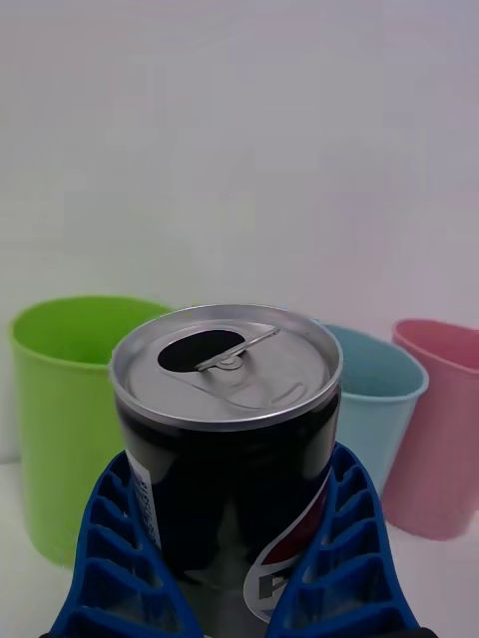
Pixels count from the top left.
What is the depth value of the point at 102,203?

414 mm

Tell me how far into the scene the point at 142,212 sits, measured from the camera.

431 mm

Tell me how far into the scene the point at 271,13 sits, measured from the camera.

407 mm

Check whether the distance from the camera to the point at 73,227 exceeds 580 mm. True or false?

False

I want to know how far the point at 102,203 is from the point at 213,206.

123 mm

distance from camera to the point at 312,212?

503 mm

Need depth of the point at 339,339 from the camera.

451 mm

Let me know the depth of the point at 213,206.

456 mm

